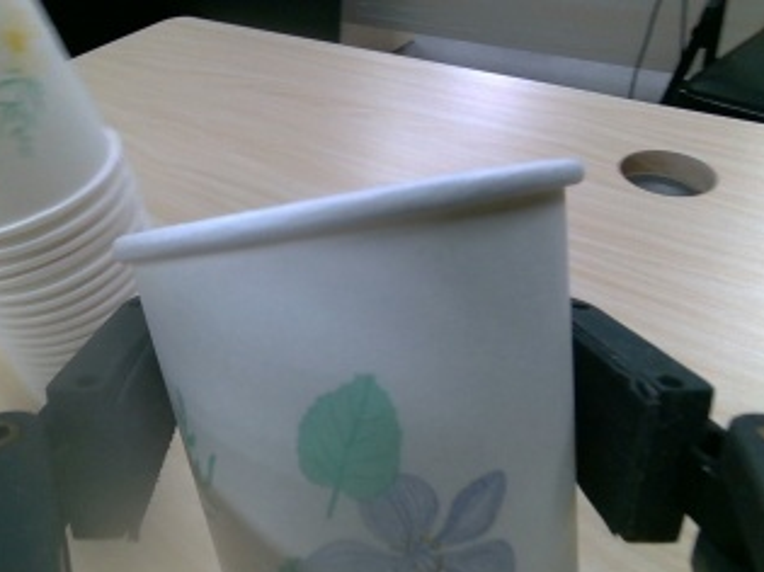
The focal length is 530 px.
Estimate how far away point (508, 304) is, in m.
0.06
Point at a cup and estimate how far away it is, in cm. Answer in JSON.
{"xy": [360, 311], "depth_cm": 5.7}
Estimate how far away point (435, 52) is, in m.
1.74
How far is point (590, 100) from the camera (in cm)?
37.2
